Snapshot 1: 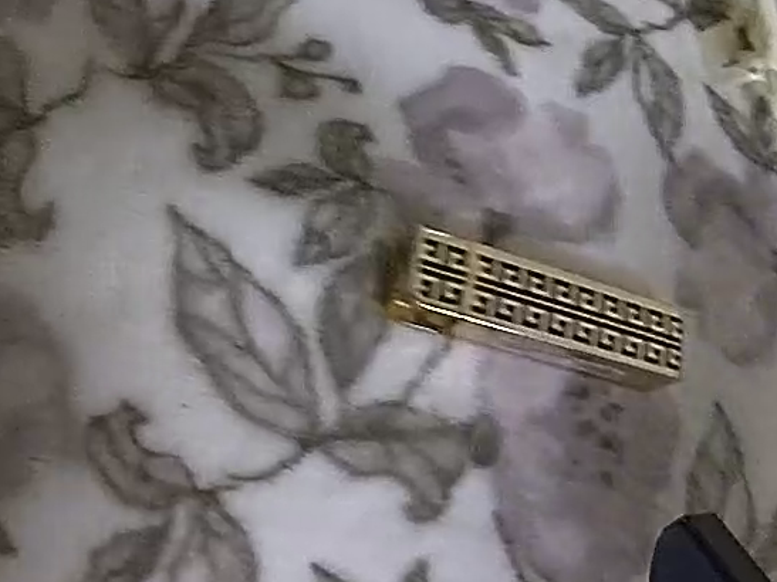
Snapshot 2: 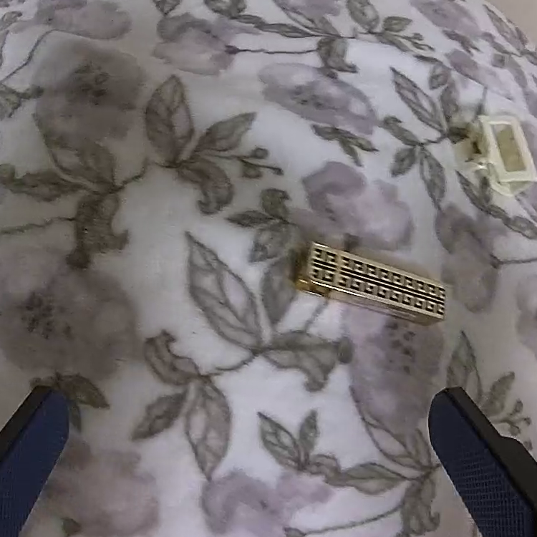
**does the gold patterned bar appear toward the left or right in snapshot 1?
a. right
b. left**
a

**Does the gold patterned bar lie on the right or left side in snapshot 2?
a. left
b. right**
b

